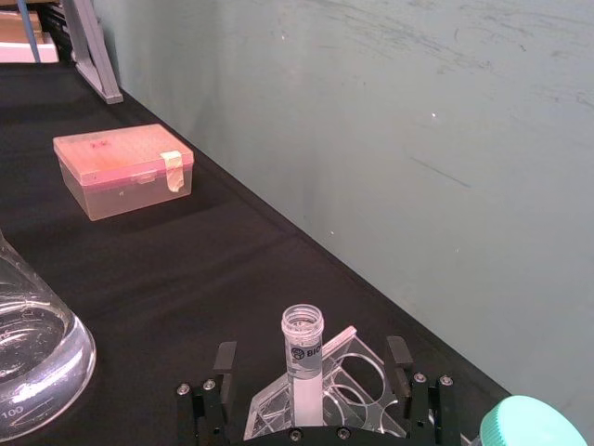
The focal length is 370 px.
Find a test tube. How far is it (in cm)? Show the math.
Pixel: (302, 320)
Opposite edges: (287, 365), (321, 365)
Size in the image = 321 − 287 = 34 px
True size ≈ 1.5 cm
Distance from the camera = focal length × true size / size in the image = 370 × 1.5 / 34 = 16.3 cm
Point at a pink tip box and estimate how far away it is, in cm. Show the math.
Pixel: (121, 171)
Opposite edges: (64, 181), (188, 148)
Size in the image = √((188 − 64)² + (181 − 148)²) = 128 px
True size ≈ 12.9 cm
Distance from the camera = focal length × true size / size in the image = 370 × 12.9 / 128 = 37.3 cm
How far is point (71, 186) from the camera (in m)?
0.374
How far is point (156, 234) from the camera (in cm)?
36.0
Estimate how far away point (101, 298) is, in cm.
29.1
